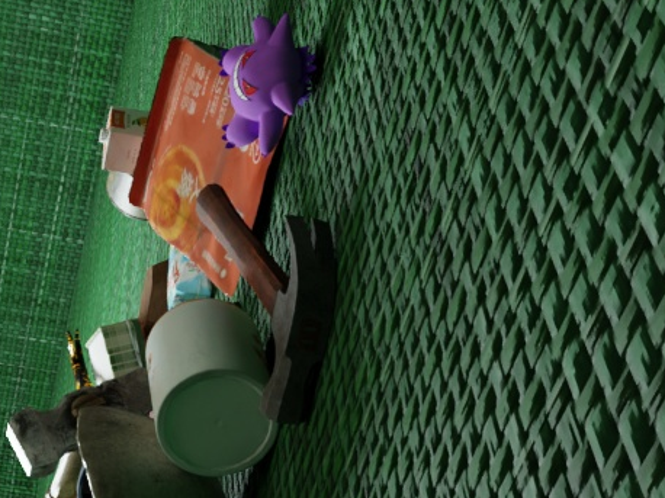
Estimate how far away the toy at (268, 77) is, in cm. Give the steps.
Edge pixels: (260, 15), (260, 158)
Real size ≈ 10.0 cm
Apparent size = 158 - 15 = 143 px
Focal length ≈ 1330 px
Distance = focal length · real size / apparent size = 1330 · 10.0 / 143 = 93.0 cm
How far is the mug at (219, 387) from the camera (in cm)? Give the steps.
Edge pixels: (211, 298), (211, 477)
Real size ≈ 11.9 cm
Apparent size = 477 - 298 = 179 px
Distance = focal length · real size / apparent size = 1330 · 11.9 / 179 = 88.4 cm
